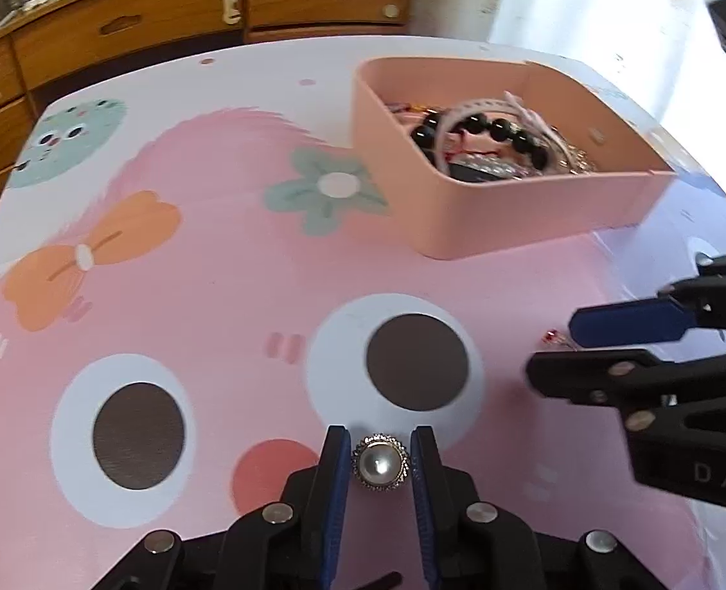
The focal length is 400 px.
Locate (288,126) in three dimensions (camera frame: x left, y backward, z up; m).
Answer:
(0.049, -0.240, 0.111)

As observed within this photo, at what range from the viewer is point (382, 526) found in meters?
0.12

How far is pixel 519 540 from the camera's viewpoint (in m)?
0.06

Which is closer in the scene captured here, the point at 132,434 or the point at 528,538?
the point at 528,538

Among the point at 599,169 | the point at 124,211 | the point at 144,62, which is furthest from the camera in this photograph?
the point at 144,62

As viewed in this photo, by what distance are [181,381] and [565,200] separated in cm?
19.2

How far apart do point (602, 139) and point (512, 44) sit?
0.38m

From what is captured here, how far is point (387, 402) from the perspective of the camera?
14.4cm

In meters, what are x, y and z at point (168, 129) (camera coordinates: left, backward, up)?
(0.136, -0.235, 0.118)

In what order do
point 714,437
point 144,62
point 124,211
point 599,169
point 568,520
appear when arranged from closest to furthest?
point 714,437 < point 568,520 < point 124,211 < point 599,169 < point 144,62

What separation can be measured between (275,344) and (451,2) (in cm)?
73.7

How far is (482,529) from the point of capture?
6.3 cm

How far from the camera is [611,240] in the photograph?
21.1 centimetres

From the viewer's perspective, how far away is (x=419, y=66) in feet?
0.74

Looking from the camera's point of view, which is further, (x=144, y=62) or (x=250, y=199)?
(x=144, y=62)

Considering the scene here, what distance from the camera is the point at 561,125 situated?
26.6 cm

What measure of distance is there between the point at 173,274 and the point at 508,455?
0.16 metres

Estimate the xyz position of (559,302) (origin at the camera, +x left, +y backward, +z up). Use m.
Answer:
(-0.097, -0.179, -0.002)

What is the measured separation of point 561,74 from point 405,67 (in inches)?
5.07

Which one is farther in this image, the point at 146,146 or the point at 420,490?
the point at 146,146

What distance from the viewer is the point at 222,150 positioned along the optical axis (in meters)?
0.22

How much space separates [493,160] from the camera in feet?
0.73

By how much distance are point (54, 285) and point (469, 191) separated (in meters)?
0.20
